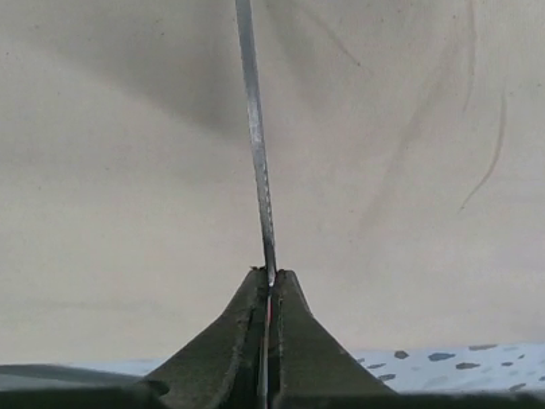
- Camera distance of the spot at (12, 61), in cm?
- 14.0 cm
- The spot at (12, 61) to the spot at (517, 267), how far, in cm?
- 22.5 cm
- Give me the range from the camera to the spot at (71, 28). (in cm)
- 13.4 cm
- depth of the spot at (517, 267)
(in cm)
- 24.7 cm
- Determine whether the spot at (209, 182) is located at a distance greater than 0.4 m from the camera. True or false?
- false
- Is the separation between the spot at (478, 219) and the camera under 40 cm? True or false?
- true
